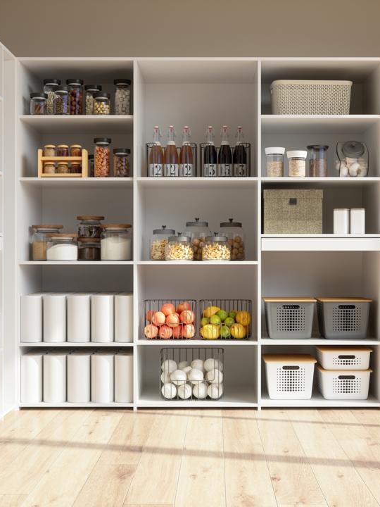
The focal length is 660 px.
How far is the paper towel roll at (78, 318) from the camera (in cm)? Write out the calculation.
Edges: (78, 293), (78, 342)
Real size ~ 30.4 cm
Size in the image = 342 - 293 = 49 px
Depth = focal length * real size / size in the image = 660 * 30.4 / 49 = 409.5 cm
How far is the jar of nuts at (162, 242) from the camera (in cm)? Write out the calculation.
Edges: (166, 226), (152, 260)
Real size ~ 23.5 cm
Size in the image = sqrt((166 - 152)**2 + (260 - 226)**2) = 37 px
Depth = focal length * real size / size in the image = 660 * 23.5 / 37 = 419.2 cm
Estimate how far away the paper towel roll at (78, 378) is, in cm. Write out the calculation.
Edges: (78, 352), (78, 403)
Real size ~ 31.5 cm
Size in the image = 403 - 352 = 51 px
Depth = focal length * real size / size in the image = 660 * 31.5 / 51 = 407.6 cm
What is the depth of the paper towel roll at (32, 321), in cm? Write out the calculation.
Edges: (31, 294), (31, 343)
Real size ~ 30.5 cm
Size in the image = 343 - 294 = 49 px
Depth = focal length * real size / size in the image = 660 * 30.5 / 49 = 410.8 cm
